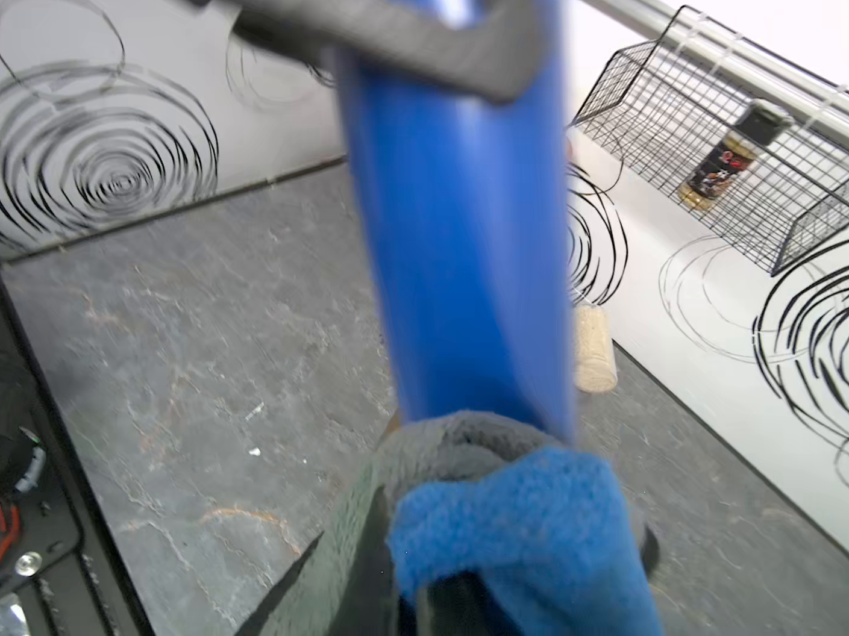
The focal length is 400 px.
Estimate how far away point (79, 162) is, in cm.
55.5
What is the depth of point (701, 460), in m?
0.618
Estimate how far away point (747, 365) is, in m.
0.623
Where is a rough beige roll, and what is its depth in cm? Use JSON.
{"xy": [595, 368], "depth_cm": 60.4}
